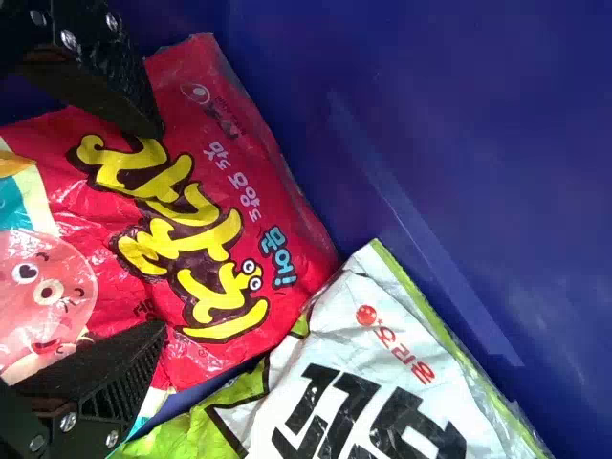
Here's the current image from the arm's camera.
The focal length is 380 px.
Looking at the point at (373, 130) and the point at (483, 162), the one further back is the point at (373, 130).
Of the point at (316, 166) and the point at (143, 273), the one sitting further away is the point at (316, 166).
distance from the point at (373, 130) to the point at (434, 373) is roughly 11.0 centimetres
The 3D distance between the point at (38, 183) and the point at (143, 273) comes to 5.5 centimetres.
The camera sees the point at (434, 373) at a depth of 16.2 centimetres.
